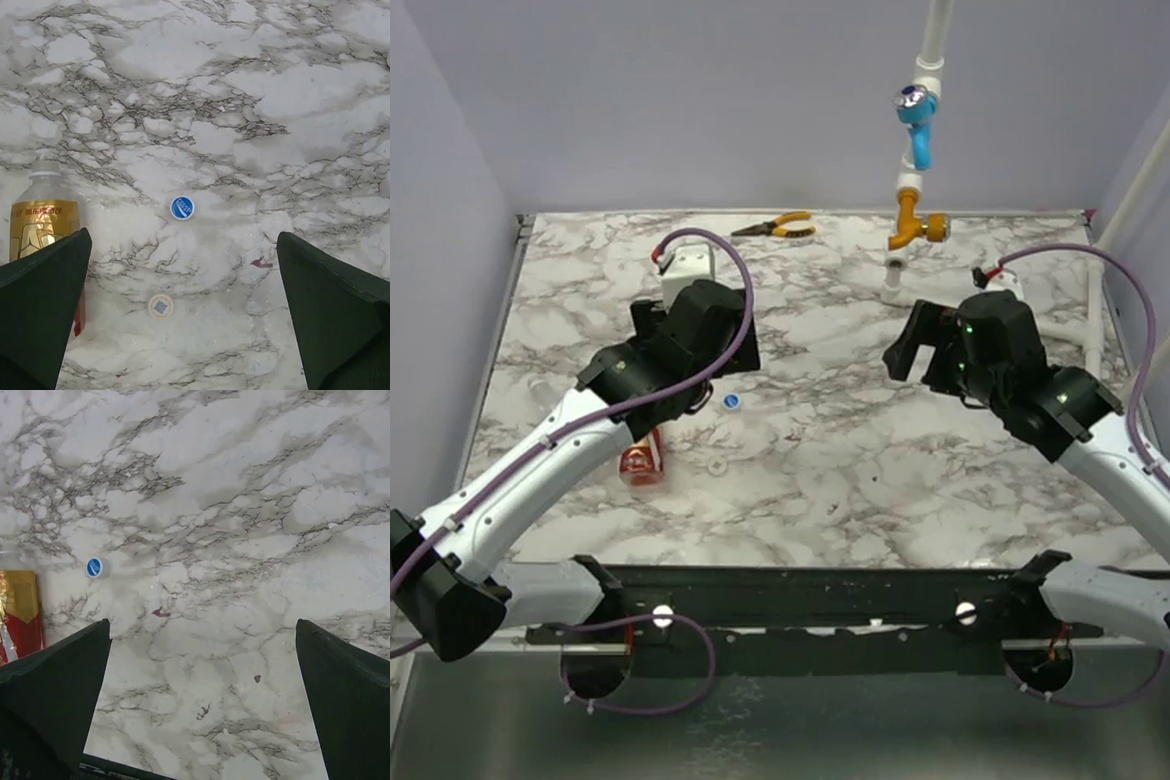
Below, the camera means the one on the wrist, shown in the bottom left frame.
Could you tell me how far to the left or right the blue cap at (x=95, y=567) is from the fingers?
Left 15.7 cm.
